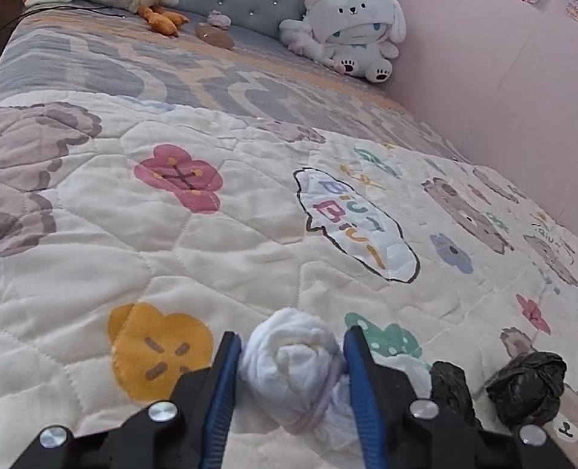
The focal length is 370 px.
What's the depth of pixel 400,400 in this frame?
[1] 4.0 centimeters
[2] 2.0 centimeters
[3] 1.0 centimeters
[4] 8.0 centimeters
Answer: 4
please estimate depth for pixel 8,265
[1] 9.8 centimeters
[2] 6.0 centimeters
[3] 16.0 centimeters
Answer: 3
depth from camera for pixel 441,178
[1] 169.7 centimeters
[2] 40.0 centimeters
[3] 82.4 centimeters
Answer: 3
